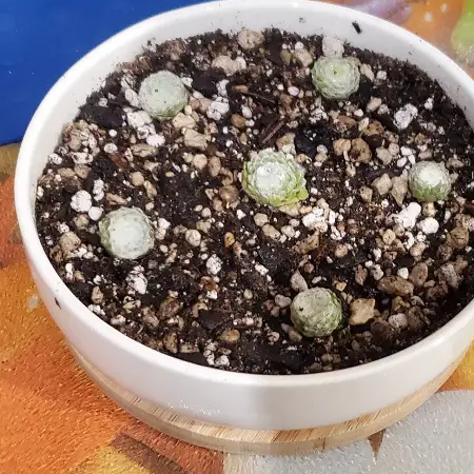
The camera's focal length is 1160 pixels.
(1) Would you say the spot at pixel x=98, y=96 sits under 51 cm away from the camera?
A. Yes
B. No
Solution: A. Yes
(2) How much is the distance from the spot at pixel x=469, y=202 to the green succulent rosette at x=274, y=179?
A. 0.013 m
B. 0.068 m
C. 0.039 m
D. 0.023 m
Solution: B. 0.068 m
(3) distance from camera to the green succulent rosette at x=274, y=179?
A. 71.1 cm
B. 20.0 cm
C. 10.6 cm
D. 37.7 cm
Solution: D. 37.7 cm
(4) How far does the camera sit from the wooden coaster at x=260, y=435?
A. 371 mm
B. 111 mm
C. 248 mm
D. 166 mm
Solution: A. 371 mm
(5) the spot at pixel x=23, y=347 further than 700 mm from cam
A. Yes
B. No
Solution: B. No
